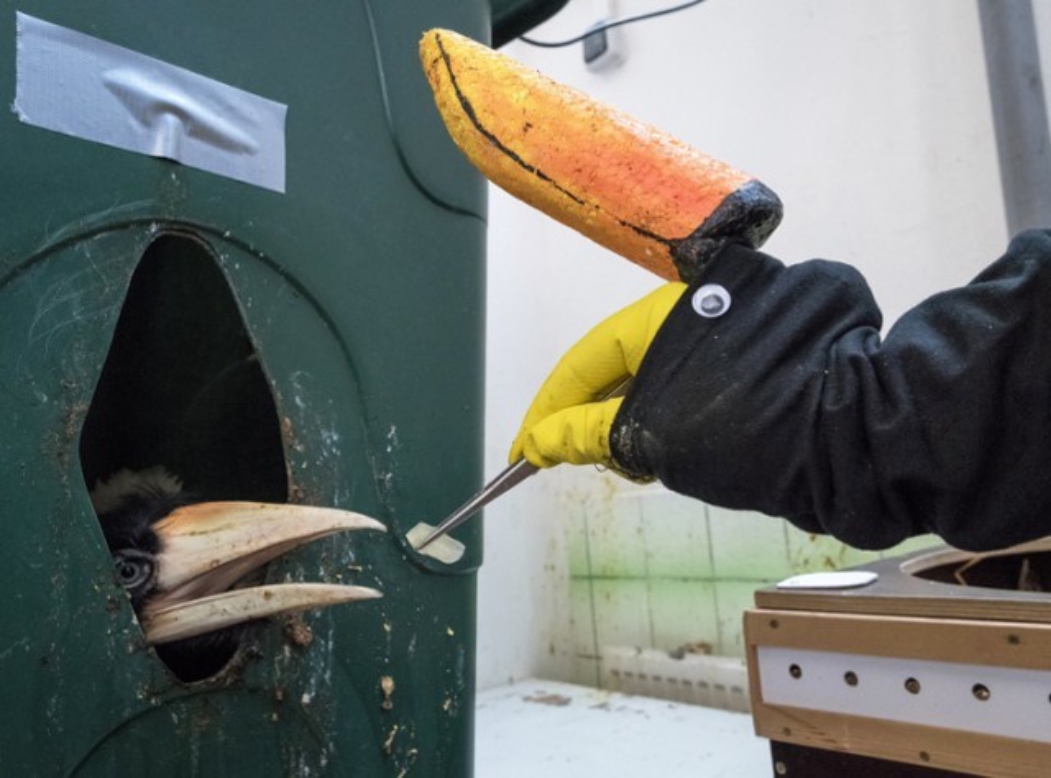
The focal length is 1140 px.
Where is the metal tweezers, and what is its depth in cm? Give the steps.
Pixel: (500, 485)
Edges: (417, 550), (631, 379)
Apparent span = √((631 − 417)² + (550 − 379)²) = 274 px
True span ≈ 15.6 cm
Depth = focal length × true span / apparent span = 1140 × 15.6 / 274 = 64.9 cm
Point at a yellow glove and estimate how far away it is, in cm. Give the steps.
Pixel: (588, 381)
Edges: (534, 463), (672, 283)
Apparent span = √((672 − 534)² + (463 − 283)²) = 227 px
True span ≈ 11.8 cm
Depth = focal length × true span / apparent span = 1140 × 11.8 / 227 = 59.3 cm
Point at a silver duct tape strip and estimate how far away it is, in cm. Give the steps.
Pixel: (146, 105)
Edges: (18, 59), (281, 155)
Apparent span = √((281 − 18)² + (155 − 59)²) = 280 px
True span ≈ 14.5 cm
Depth = focal length × true span / apparent span = 1140 × 14.5 / 280 = 59.0 cm
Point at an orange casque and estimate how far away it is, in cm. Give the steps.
Pixel: (592, 161)
Edges: (421, 56), (756, 247)
Apparent span = √((756 − 421)² + (247 − 56)²) = 386 px
True span ≈ 18.2 cm
Depth = focal length × true span / apparent span = 1140 × 18.2 / 386 = 53.8 cm
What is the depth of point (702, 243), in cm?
52.4
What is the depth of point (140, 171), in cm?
58.7
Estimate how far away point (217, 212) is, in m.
0.617
